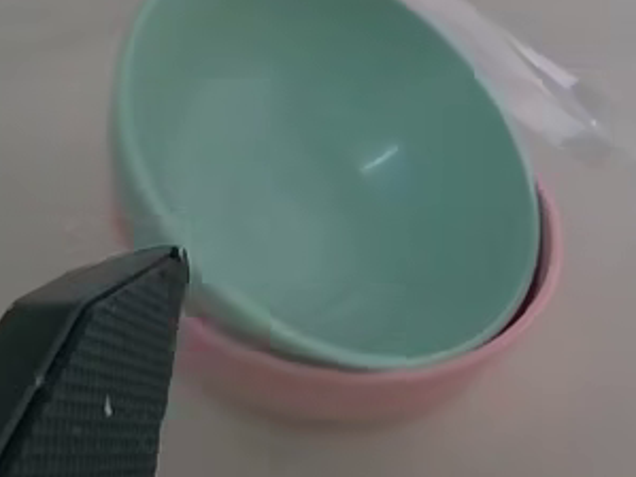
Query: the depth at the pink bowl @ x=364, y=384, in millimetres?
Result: The pink bowl @ x=364, y=384 lies at roughly 218 mm from the camera.
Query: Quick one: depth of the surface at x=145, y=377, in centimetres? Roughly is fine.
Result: The surface at x=145, y=377 has a depth from the camera of 9 cm.
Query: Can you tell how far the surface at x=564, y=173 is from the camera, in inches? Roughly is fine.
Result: The z-distance from the camera to the surface at x=564, y=173 is 15 in.
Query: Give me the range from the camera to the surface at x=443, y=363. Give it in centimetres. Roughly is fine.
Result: From where the picture was taken, the surface at x=443, y=363 is about 23 cm away.
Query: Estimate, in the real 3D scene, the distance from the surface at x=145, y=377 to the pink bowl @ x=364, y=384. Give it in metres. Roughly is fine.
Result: The distance separating the surface at x=145, y=377 and the pink bowl @ x=364, y=384 is roughly 0.13 m.
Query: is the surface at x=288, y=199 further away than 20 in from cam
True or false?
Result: false
